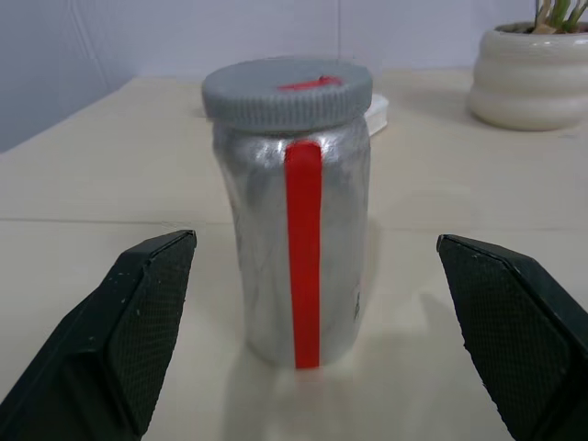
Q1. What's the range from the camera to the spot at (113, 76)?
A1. about 25.2 inches

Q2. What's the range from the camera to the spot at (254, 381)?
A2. about 5.5 inches

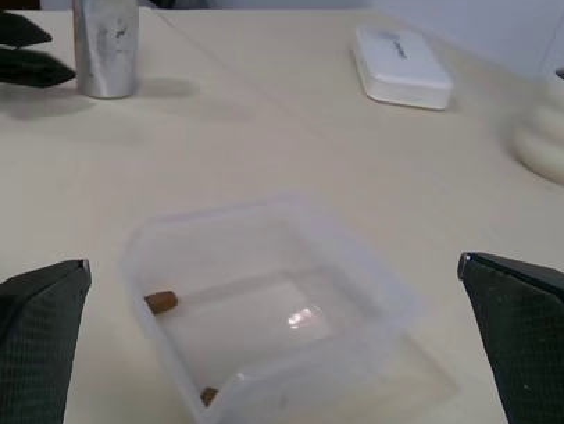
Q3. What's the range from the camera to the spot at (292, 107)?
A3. about 20.2 inches

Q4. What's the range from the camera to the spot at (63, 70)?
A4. about 17.0 inches

